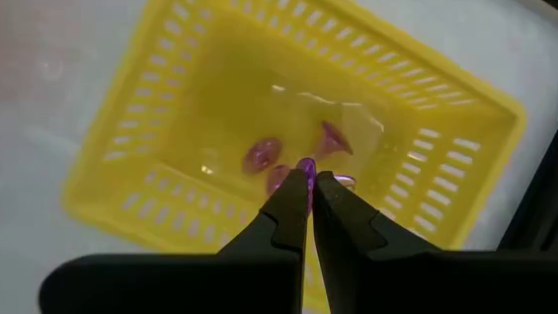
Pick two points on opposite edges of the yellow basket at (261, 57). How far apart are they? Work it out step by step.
True size ≈ 15.3 cm
Opposite edges: (122, 64), (472, 225)
Apparent size = √((472 − 122)² + (225 − 64)²) = 385 px
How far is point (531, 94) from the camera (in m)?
0.197
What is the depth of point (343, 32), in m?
0.134
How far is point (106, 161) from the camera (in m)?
0.124
